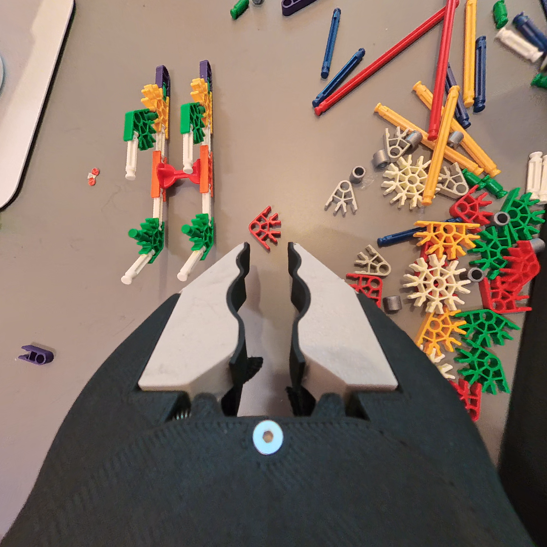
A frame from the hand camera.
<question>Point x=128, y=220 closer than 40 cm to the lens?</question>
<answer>yes</answer>
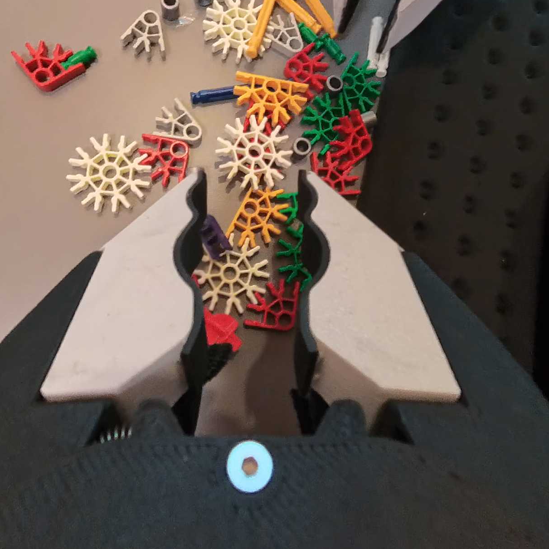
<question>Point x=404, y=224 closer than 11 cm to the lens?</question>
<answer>no</answer>
